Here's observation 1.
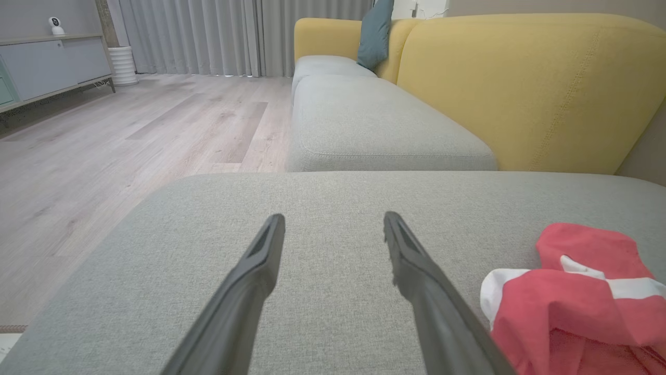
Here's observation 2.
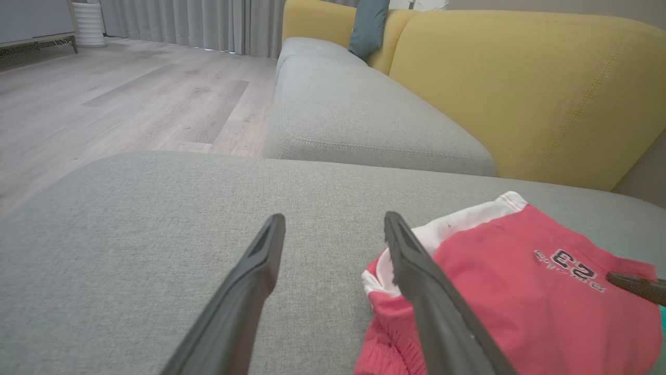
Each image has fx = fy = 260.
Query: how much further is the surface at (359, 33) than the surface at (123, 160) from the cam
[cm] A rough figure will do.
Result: about 136 cm
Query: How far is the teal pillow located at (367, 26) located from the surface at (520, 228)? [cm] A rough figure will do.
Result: about 175 cm
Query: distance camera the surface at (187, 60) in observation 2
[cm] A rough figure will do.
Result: about 240 cm
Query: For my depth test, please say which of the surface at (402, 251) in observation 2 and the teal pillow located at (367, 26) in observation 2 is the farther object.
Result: the teal pillow located at (367, 26) in observation 2
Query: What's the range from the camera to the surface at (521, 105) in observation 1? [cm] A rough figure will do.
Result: about 65 cm
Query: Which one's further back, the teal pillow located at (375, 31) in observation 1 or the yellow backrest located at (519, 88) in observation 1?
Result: the teal pillow
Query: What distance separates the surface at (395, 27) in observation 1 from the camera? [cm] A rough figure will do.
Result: about 159 cm
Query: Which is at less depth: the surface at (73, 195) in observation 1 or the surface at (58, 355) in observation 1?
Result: the surface at (58, 355) in observation 1
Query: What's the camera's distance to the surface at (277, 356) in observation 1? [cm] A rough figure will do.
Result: about 19 cm
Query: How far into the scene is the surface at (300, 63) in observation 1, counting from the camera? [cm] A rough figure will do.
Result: about 204 cm
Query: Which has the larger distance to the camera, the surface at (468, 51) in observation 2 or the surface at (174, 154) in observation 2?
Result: the surface at (468, 51) in observation 2
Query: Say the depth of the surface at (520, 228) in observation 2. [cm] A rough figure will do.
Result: about 26 cm
